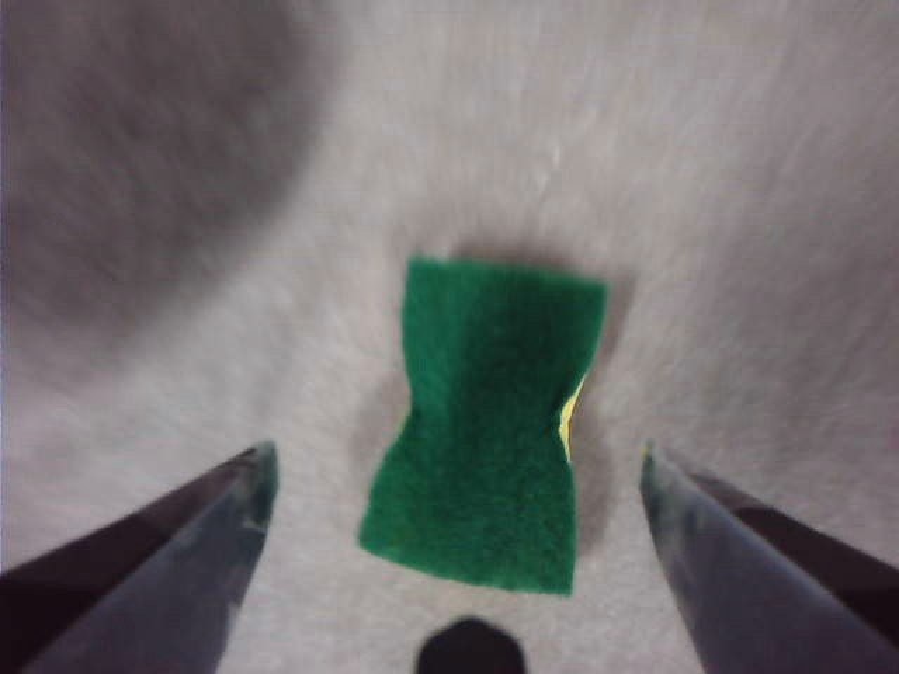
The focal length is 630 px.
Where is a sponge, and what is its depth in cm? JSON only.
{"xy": [486, 423], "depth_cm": 19.8}
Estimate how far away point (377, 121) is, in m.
0.260
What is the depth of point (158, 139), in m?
0.266
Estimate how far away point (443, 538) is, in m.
0.194
